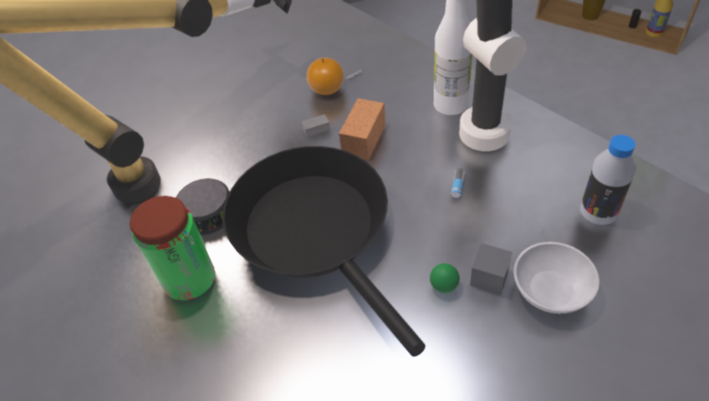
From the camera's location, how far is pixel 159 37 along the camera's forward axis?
127.6 centimetres

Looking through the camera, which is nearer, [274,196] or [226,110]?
[274,196]

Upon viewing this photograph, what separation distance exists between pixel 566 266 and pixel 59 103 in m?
0.701

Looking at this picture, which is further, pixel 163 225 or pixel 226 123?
pixel 226 123

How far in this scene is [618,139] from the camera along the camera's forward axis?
79.8 cm

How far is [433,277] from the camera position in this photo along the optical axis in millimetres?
810

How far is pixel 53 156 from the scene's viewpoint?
1.066 m

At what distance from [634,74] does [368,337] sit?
169.8 centimetres

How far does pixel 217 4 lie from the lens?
92.4 cm

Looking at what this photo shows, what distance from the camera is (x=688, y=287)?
806mm

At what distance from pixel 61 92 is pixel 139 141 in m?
0.145

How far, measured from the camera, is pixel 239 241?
88.1cm

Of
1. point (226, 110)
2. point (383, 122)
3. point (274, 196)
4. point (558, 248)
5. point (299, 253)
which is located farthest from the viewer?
point (226, 110)

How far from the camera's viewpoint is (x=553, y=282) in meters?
0.822

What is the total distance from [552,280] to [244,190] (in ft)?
1.518

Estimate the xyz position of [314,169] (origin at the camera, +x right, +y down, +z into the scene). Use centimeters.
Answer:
(-6.3, -5.0, 97.8)

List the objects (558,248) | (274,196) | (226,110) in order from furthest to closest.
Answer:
(226,110)
(274,196)
(558,248)

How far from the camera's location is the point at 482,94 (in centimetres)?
92.6

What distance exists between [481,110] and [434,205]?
166 mm

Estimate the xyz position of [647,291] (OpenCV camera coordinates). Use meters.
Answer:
(0.383, 0.119, 0.807)

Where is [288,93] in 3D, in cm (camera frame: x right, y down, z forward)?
(-12.0, -19.6, 112.6)

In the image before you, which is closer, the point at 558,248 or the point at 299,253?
the point at 558,248

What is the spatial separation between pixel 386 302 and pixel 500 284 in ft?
0.517
